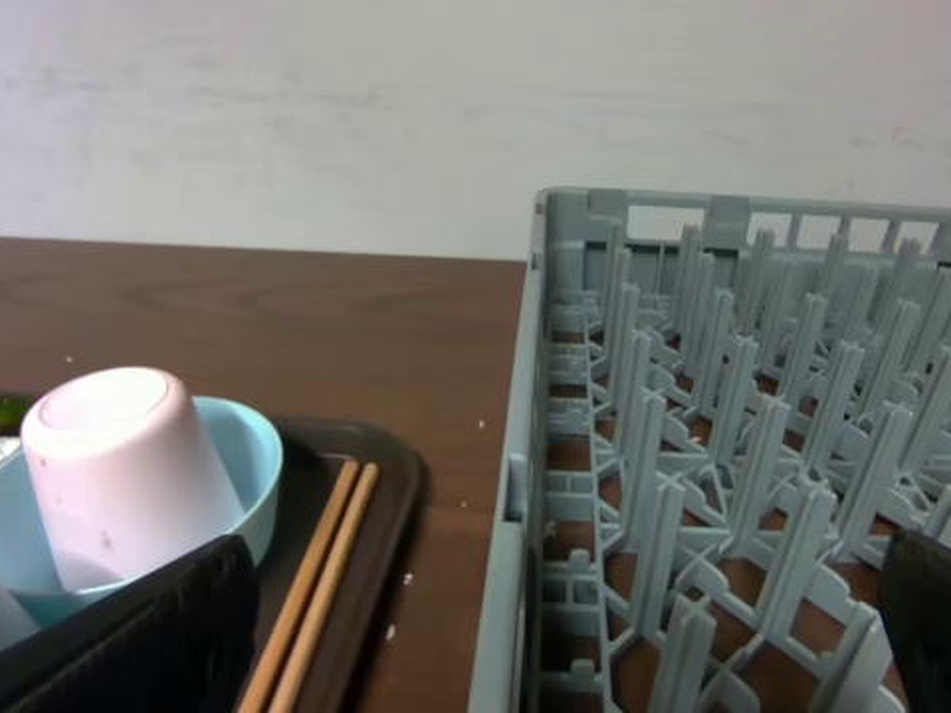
1. The distance from the gripper fingertips to the black tray @ [323, 442] is what, in inches? Round it. Digits only.
12
2. The distance from the gripper fingertips to the small pale-blue bowl @ [0, 537] is what, in inches? Round it. Digits only.
11
